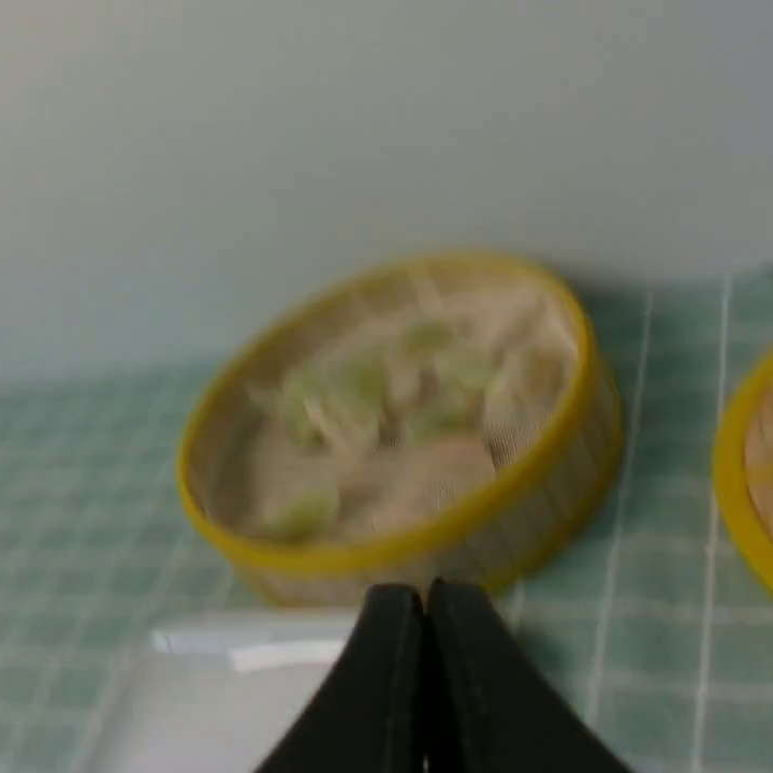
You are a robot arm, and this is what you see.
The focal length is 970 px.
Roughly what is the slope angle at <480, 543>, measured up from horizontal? 87 degrees
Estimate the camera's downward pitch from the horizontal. 37 degrees
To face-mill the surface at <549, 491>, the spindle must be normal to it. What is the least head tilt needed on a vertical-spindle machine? 89 degrees
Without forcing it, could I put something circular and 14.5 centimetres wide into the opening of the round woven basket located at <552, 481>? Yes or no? yes
